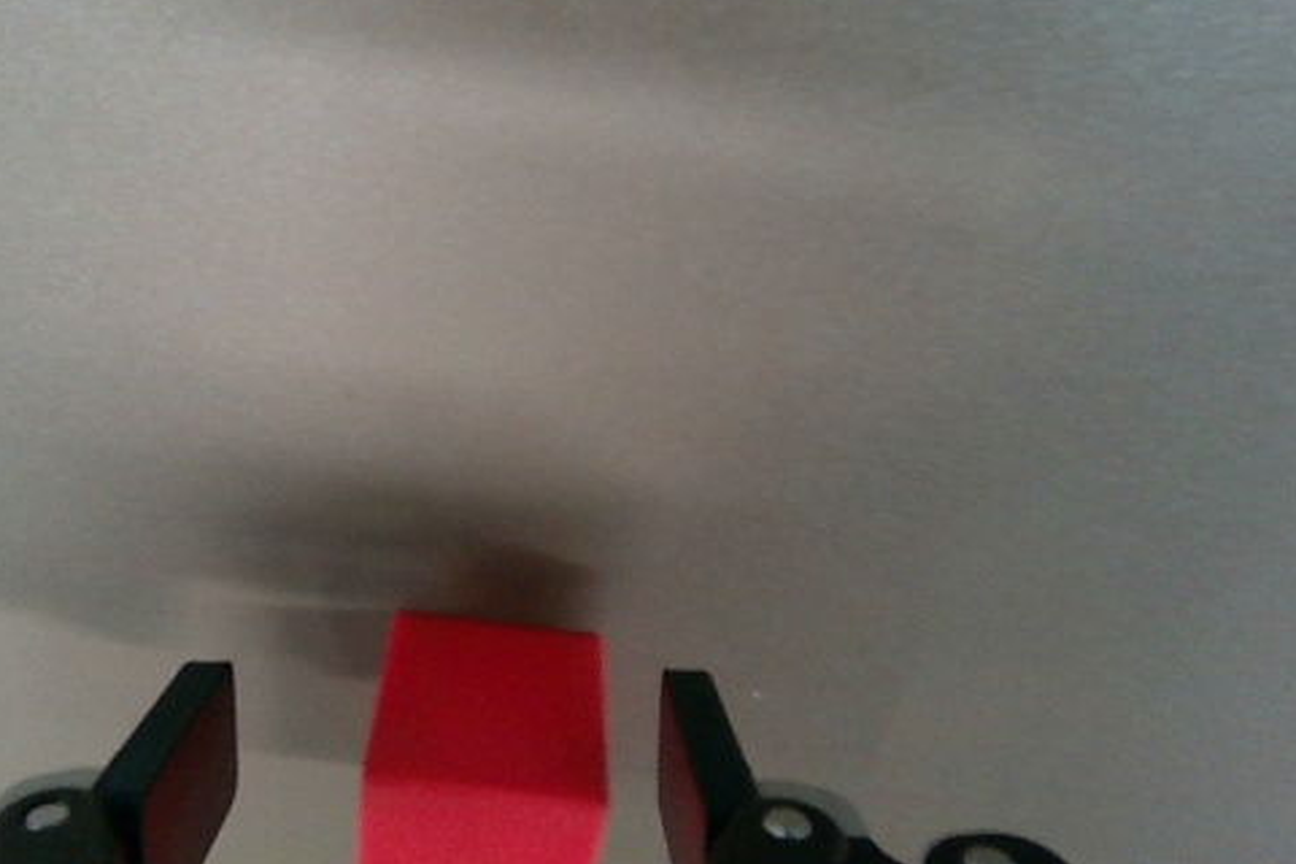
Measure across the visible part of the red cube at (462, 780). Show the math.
Real span ≈ 3.3 cm
Edges: (364, 769), (606, 797)
Apparent span = sqrt((606 - 364)^2 + (797 - 769)^2) = 244 px
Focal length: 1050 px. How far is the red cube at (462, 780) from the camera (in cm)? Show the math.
Distance = focal length * real span / apparent span = 1050 * 3.3 / 244 = 14.2 cm
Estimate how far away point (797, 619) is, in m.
0.162
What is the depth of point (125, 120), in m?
0.132
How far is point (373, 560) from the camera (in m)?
0.162
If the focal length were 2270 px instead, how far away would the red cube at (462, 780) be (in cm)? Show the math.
Distance = focal length * real span / apparent span = 2270 * 3.3 / 244 = 30.7 cm
